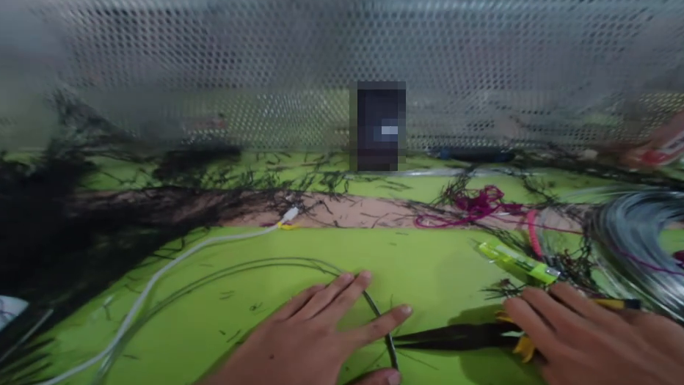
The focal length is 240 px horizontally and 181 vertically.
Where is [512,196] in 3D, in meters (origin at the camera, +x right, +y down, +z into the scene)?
(0.269, 0.010, 0.371)

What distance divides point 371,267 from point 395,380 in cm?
12.6

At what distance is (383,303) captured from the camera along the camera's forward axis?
0.217 m

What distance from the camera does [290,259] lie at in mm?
264

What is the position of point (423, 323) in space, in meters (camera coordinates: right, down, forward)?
(0.076, 0.160, 0.196)

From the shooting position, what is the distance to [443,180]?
16.08 inches

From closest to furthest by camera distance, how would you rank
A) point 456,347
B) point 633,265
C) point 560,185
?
point 456,347 → point 633,265 → point 560,185

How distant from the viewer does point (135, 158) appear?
1.605 feet

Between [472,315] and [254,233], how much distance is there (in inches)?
10.78

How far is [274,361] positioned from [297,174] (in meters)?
0.350

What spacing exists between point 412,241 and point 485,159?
1.026 feet

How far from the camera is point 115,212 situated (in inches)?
12.96

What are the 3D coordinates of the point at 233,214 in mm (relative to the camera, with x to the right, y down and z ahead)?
(-156, 42, 343)

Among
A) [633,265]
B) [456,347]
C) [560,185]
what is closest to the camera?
[456,347]

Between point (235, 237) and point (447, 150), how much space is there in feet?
1.427

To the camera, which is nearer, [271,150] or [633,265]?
[633,265]

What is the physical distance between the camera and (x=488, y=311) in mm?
207

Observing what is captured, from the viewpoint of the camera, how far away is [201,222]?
1.064 feet

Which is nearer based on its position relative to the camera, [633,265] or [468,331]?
[468,331]

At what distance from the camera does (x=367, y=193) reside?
15.31 inches

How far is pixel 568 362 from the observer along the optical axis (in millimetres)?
135

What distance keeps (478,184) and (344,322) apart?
34.9 cm

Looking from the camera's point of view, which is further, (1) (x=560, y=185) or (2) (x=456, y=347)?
(1) (x=560, y=185)
